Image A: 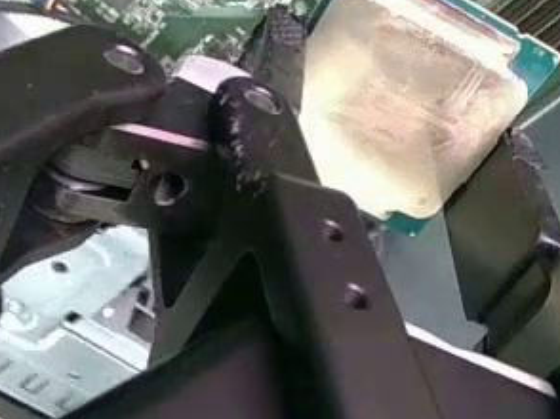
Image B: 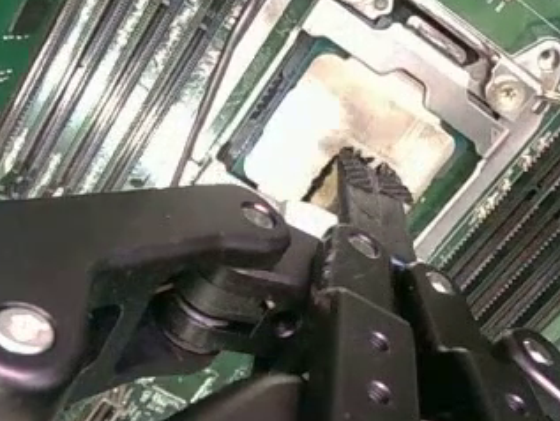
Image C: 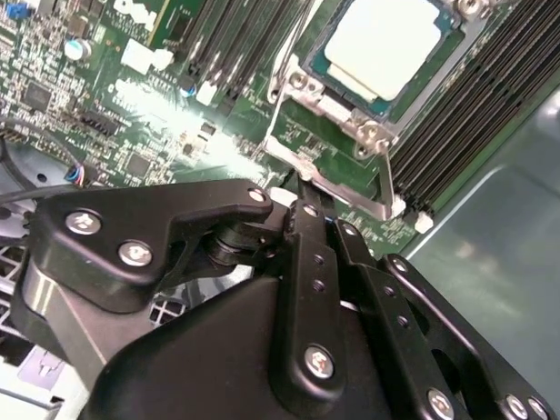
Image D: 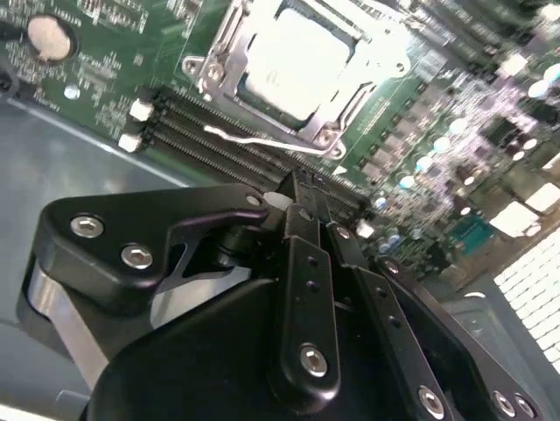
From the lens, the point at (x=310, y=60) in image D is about 0.172 metres away.
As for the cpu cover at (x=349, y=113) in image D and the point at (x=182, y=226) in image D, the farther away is the cpu cover at (x=349, y=113) in image D.
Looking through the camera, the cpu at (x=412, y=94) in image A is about 0.140 metres away.
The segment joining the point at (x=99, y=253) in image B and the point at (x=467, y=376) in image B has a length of 0.052 metres.
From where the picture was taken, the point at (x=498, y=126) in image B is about 0.174 metres away.
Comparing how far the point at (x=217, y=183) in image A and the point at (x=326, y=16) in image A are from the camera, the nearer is the point at (x=217, y=183) in image A.
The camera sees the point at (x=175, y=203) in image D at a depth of 0.090 metres.
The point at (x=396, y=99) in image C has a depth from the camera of 0.180 metres.
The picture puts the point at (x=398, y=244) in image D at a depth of 0.243 metres.
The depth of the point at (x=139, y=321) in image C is 0.069 metres.
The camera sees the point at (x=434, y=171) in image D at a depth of 0.211 metres.
